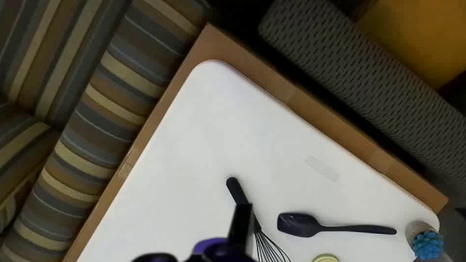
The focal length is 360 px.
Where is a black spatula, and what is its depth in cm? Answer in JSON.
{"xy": [301, 224], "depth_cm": 72.6}
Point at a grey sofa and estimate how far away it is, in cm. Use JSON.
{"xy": [414, 107], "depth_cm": 73.9}
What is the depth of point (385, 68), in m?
0.71
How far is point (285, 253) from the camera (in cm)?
76.9
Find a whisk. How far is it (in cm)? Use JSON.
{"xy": [236, 190], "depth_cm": 69.5}
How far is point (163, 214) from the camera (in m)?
0.72
